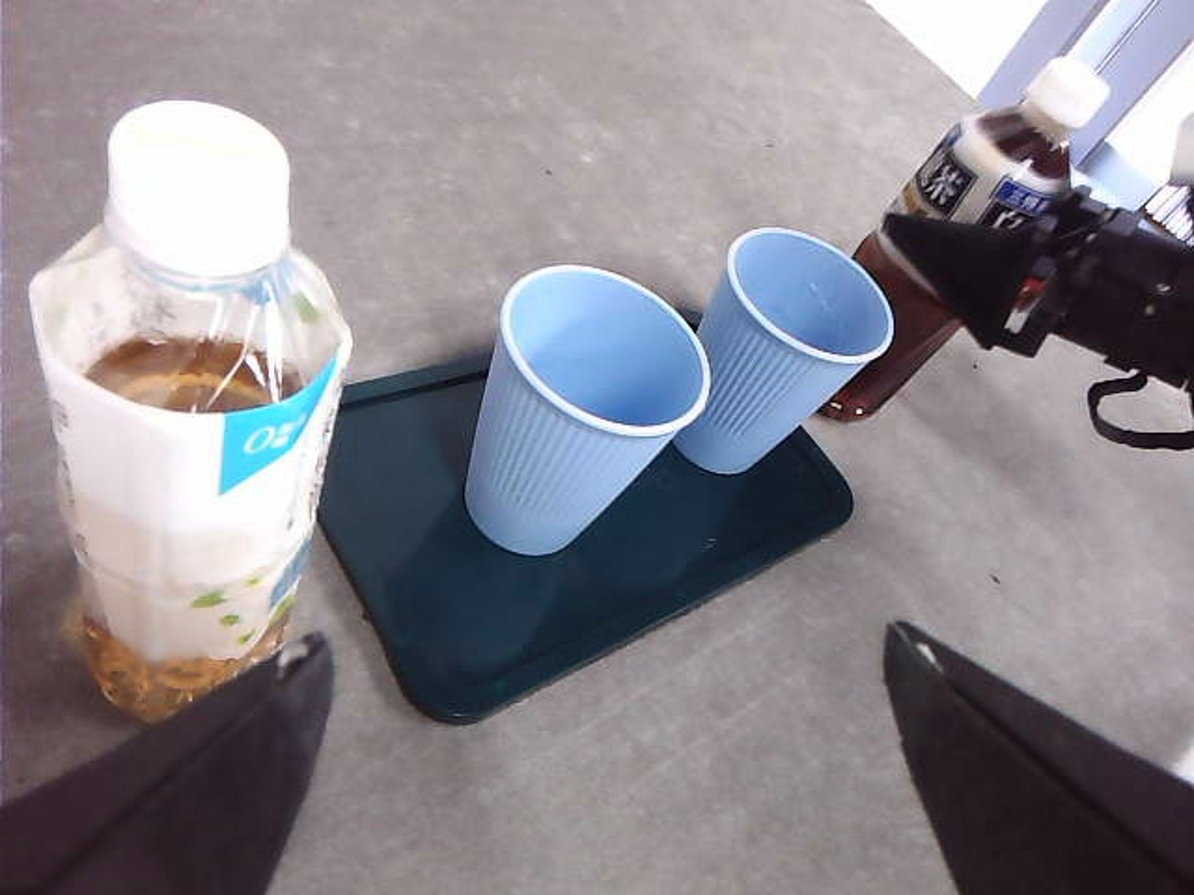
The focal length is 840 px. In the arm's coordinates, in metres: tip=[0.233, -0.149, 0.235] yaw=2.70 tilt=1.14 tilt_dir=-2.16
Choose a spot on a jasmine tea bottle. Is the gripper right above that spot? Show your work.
Jasmine tea bottle: pixel (189, 411)
Where the gripper would land: below the image
Gap right in the image ~ -0.080 m
Gap up in the image ~ 0.061 m
Image right, in the arm's axes = (cos(yaw), sin(yaw)) = (cos(2.70), sin(2.70)) = (-0.904, 0.427)
Image up, in the arm's axes = (-sin(yaw), cos(yaw)) = (-0.427, -0.904)
Move = gap right * image right + gap up * image up = -0.080 * (-0.904, 0.427) + 0.061 * (-0.427, -0.904) = (0.046, -0.089) m
Goal = tip + move = (0.233, -0.149) + (0.046, -0.089) = (0.279, -0.238) m
Distance to move = sqrt(0.046**2 + (-0.089)**2) = 0.100 m
Lined up (within 0.02 m)? 0.100 >= 0.02, so no
